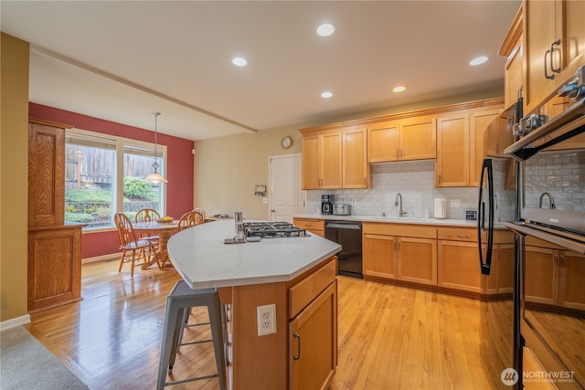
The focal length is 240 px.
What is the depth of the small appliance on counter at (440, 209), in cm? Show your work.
Opposite edges: (440, 197), (440, 218)
Real size: about 29.6 cm
Size in pixels = 218 - 197 = 21 px
Depth = focal length * real size / size in pixels = 240 * 29.6 / 21 = 338.3 cm
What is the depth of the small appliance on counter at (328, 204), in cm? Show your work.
Opposite edges: (327, 194), (327, 214)
Real size: about 36.5 cm
Size in pixels = 214 - 194 = 20 px
Depth = focal length * real size / size in pixels = 240 * 36.5 / 20 = 438.0 cm
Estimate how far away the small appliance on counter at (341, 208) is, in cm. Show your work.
Opposite edges: (333, 209), (351, 209)
Real size: about 29.9 cm
Size in pixels = 351 - 333 = 18 px
Depth = focal length * real size / size in pixels = 240 * 29.9 / 18 = 398.7 cm
